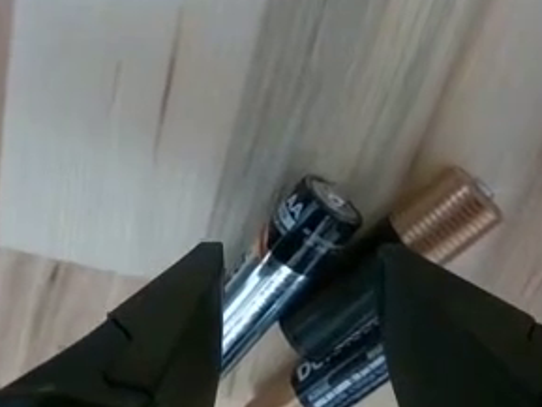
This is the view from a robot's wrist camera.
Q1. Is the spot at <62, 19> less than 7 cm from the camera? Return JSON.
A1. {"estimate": false}

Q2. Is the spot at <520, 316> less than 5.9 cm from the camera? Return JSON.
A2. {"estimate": false}

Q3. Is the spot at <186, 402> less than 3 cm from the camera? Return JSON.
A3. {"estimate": false}

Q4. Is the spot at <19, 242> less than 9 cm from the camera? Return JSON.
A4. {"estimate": false}

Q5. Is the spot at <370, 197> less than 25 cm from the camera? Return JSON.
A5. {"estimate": true}

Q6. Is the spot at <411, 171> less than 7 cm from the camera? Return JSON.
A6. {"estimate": false}

